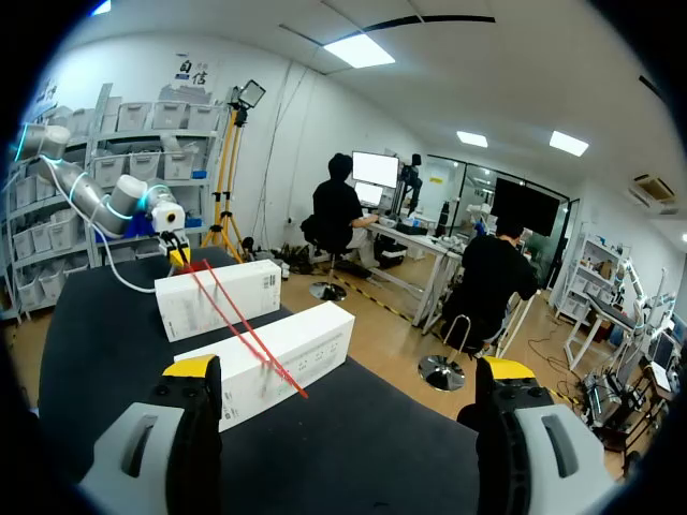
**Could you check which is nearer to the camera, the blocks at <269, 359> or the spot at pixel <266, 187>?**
When the blocks at <269, 359> and the spot at pixel <266, 187> are compared by distance to the camera, the closer is the blocks at <269, 359>.

